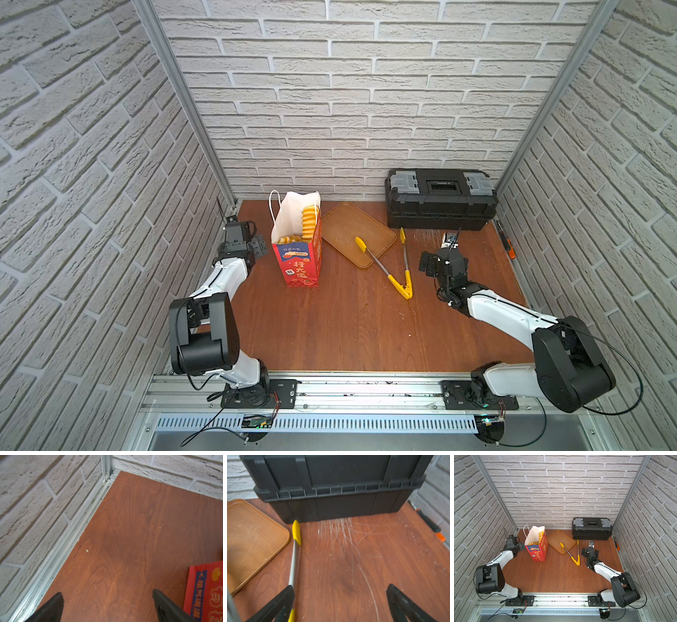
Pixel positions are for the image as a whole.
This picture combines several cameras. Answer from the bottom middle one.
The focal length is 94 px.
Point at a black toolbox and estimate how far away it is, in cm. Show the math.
Position in the image: (334, 483)
Endpoints: (253, 489), (414, 489)
Apparent span = 414 - 253 = 161 px
True span ≈ 38.6 cm
Depth = focal length · true span / apparent span = 94 · 38.6 / 161 = 22.5 cm
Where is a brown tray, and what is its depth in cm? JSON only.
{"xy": [240, 534], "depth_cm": 26.9}
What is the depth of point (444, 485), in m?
0.301
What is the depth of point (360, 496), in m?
0.241
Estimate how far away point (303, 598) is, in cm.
19.0
